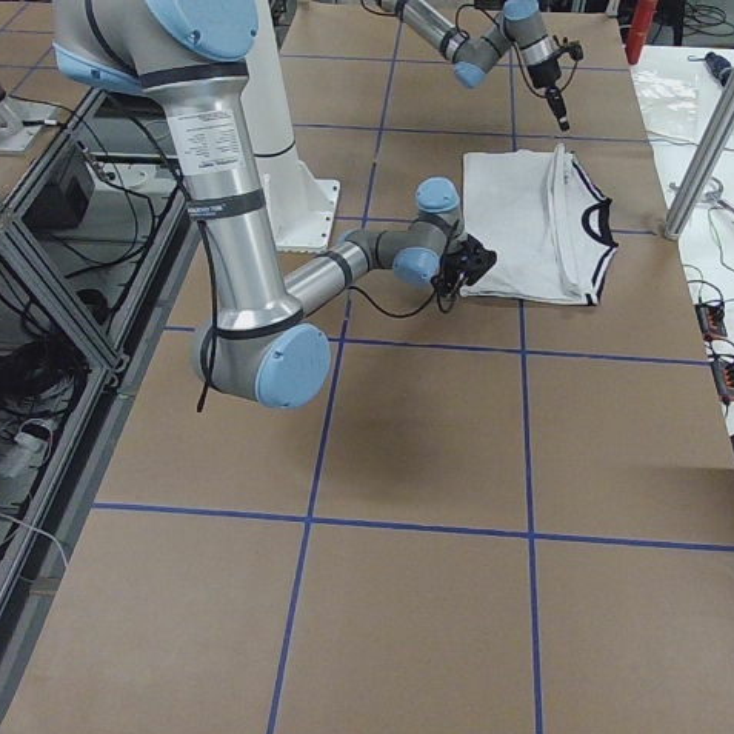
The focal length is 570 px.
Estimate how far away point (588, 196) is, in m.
1.539
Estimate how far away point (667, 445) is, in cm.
111.4
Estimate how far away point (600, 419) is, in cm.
114.8
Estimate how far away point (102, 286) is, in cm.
231.1
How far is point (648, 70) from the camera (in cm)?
213.0
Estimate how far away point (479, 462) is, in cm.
108.9
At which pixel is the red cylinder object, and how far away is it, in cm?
(640, 25), 201.6 cm
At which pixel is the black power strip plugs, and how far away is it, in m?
(728, 374), 1.289 m
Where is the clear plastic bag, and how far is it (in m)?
(674, 105), 1.969 m
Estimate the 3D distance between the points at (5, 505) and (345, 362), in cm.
135.7
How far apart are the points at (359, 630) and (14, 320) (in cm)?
203.3
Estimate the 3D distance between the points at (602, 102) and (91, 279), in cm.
206.5
